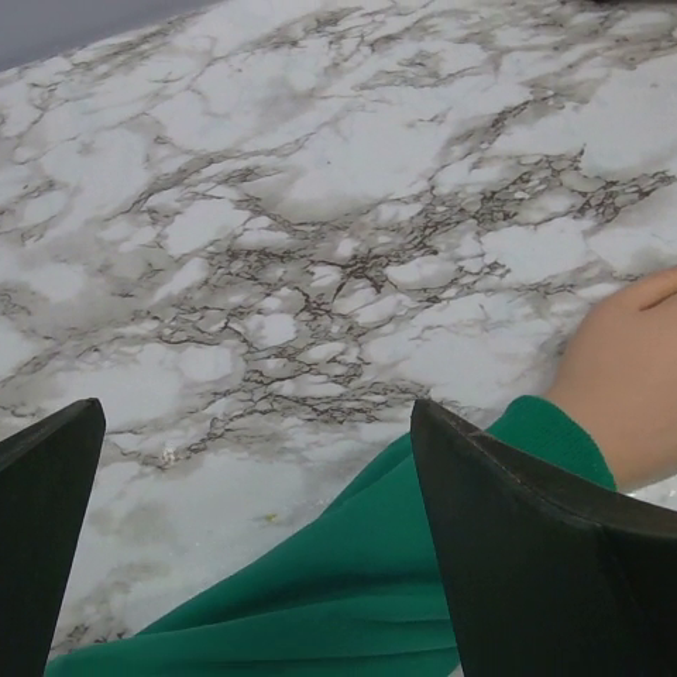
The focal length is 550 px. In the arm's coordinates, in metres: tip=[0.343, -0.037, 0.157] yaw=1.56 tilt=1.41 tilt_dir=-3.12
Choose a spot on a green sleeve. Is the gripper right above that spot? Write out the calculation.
Green sleeve: at (346, 600)
Going straight down, the gripper lands at: (313, 526)
Gap right in the picture ≈ 0.017 m
Gap up in the picture ≈ -0.039 m
Picture right, in the arm's axes = (cos(yaw), sin(yaw)) = (cos(1.56), sin(1.56)) = (0.011, 1.000)
Picture up, in the arm's axes = (-sin(yaw), cos(yaw)) = (-1.000, 0.011)
Move = gap right × picture right + gap up × picture up = 0.017 × (0.011, 1.000) + (-0.039) × (-1.000, 0.011) = (0.039, 0.017) m
New position = tip + move = (0.343, -0.037) + (0.039, 0.017) = (0.382, -0.020) m
Distance to move = √(0.039² + 0.017²) = 0.043 m
Lined up (within 0.02 m)? 0.043 ≥ 0.02, so no
